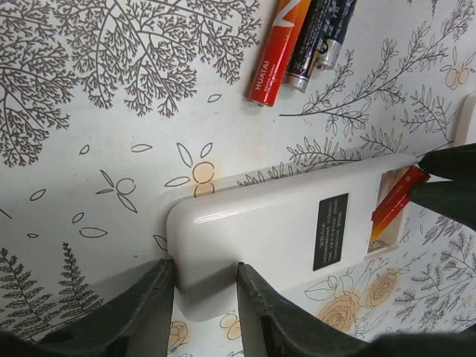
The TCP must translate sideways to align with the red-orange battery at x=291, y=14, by 3.0 cm right.
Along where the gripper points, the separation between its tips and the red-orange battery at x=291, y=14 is 5.5 cm.
